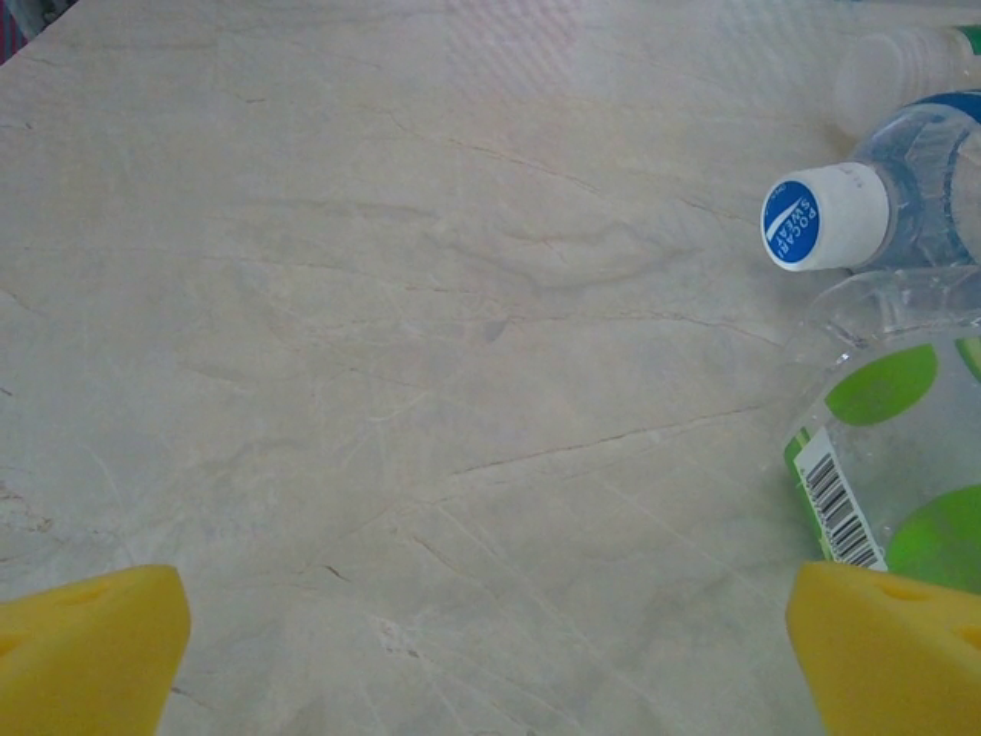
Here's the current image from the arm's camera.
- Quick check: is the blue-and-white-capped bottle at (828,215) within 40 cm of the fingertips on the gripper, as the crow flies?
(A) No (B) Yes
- B
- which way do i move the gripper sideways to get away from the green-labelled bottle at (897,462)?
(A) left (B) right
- A
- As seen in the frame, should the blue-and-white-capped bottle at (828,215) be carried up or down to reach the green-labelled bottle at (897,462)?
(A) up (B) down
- B
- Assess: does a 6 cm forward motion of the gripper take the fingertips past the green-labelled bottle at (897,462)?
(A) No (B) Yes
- B
